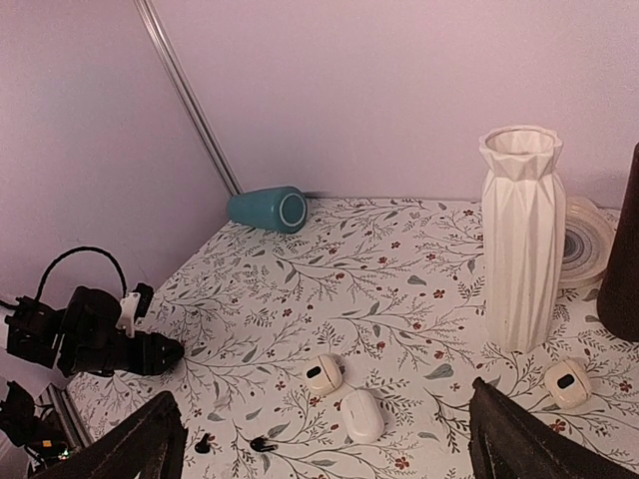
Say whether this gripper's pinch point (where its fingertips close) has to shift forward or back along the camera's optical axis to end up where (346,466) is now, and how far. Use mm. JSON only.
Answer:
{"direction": "forward", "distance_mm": 206}

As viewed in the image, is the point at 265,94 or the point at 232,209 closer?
the point at 265,94

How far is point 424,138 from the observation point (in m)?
0.569

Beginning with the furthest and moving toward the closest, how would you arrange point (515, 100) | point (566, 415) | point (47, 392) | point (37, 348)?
point (47, 392) > point (515, 100) > point (37, 348) > point (566, 415)

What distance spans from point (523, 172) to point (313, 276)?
0.416 metres

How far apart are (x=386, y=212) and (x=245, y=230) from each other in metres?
0.357

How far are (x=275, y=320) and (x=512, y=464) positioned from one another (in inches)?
18.97

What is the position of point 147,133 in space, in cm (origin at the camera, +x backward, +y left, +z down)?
(-75.5, 43.7, -26.3)

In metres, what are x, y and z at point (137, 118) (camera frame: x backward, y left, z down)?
(-0.728, 0.457, -0.297)

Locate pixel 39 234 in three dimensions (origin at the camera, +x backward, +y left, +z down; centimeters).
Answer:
(-56.8, 61.5, -0.8)

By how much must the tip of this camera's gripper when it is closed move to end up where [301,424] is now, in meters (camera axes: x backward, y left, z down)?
(-0.268, 0.025, 0.169)

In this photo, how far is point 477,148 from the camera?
0.521 meters

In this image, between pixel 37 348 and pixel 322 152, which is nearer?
pixel 37 348

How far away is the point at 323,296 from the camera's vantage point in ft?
1.738

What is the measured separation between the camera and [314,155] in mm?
740

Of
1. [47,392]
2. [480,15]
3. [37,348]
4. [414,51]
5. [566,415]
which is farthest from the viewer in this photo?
[47,392]

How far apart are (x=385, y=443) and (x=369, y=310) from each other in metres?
0.199

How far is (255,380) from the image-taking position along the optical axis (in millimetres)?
438

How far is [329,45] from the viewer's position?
544 millimetres

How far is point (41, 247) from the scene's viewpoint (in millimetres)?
573

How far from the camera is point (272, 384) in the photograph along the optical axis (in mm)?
423

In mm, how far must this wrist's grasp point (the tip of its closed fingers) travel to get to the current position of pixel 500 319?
289

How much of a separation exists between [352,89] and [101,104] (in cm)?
58.3

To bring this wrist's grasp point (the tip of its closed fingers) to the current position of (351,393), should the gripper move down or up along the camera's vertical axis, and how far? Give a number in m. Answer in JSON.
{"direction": "down", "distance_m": 0.121}

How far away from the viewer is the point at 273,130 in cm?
75.4

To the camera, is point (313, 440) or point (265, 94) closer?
point (313, 440)

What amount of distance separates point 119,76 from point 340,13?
1.827 feet
